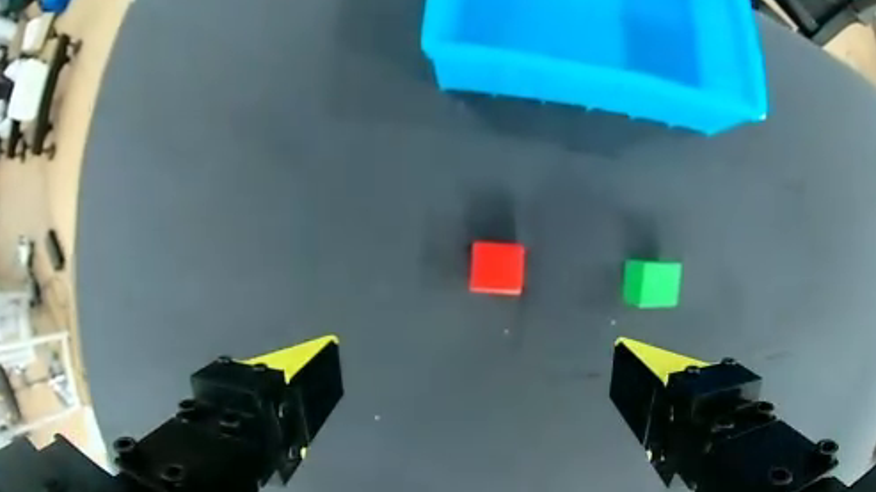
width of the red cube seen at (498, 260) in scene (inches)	1.2
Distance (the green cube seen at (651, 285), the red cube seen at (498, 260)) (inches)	4.1
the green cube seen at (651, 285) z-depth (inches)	8.8
